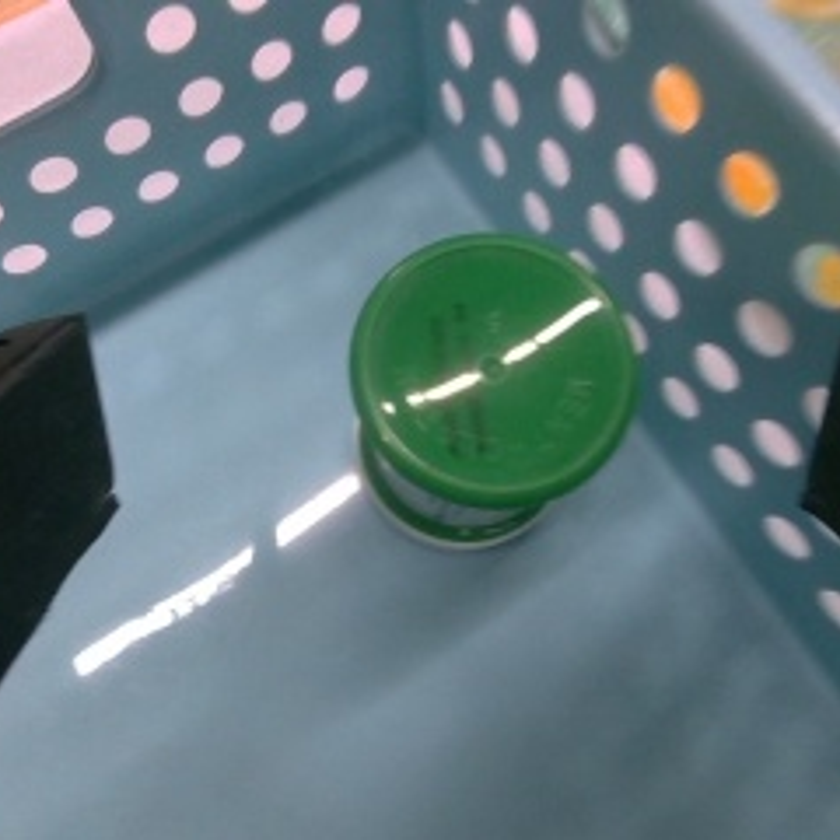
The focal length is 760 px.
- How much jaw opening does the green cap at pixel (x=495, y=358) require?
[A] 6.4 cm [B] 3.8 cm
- [B]
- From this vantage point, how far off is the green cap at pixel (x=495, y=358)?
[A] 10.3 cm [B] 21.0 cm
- [A]
